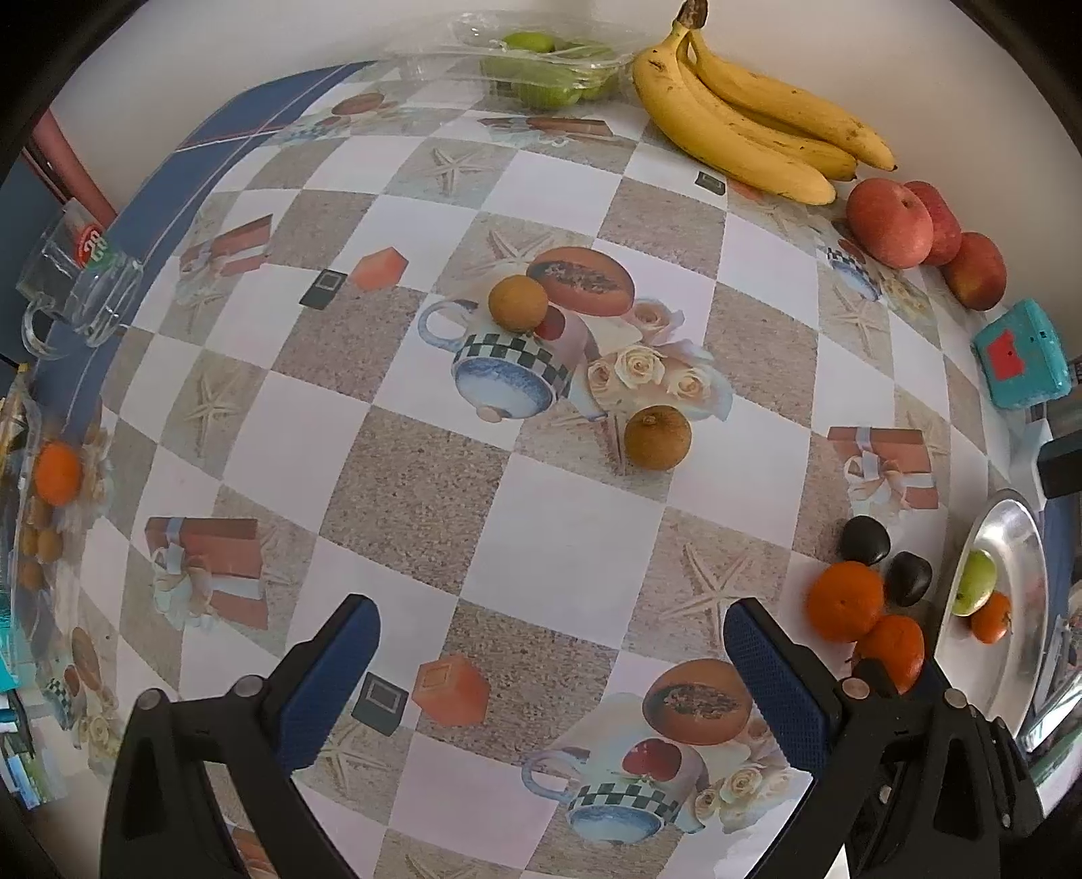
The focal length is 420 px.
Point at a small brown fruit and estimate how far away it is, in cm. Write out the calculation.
Location: (659, 431)
Endpoints: (624, 437), (690, 437)
Size in the image = 690 - 624 = 66 px
True size ≈ 2.6 cm
Depth = focal length × true size / size in the image = 420 × 2.6 / 66 = 16.5 cm
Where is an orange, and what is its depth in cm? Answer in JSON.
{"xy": [843, 606], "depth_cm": 13.7}
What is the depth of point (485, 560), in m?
0.16
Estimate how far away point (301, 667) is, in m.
0.07
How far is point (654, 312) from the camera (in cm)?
18.6
